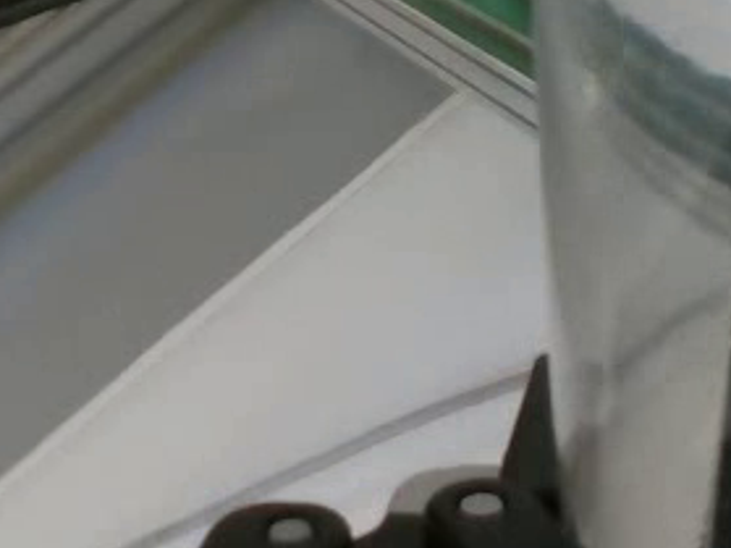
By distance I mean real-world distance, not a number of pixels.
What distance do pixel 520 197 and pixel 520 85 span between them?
6.1 centimetres

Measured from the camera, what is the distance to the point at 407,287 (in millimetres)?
820

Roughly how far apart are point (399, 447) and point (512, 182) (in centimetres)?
16.2

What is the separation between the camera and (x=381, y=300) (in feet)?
2.707

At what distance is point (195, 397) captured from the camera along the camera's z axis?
850 millimetres

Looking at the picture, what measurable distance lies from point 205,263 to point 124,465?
0.447 feet

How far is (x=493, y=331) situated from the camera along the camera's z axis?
76.9 centimetres

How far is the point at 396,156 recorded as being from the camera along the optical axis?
2.939ft

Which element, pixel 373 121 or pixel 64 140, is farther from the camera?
pixel 64 140

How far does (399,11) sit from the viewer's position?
0.907m

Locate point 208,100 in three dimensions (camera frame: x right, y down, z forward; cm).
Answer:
(-10.3, -11.4, 104.4)

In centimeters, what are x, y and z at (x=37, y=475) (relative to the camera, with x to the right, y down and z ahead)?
(-17.3, 10.6, 87.5)

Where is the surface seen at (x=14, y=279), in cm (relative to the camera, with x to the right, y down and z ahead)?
(-21.9, 0.2, 102.3)

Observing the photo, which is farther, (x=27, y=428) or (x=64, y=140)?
(x=64, y=140)

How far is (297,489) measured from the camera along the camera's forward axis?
30.31 inches

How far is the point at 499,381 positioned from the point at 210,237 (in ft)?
0.843

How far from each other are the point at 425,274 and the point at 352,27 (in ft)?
0.824

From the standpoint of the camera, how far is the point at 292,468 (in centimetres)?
78.1

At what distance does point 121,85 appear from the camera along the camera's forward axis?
3.594ft

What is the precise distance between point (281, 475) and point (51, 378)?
8.14 inches
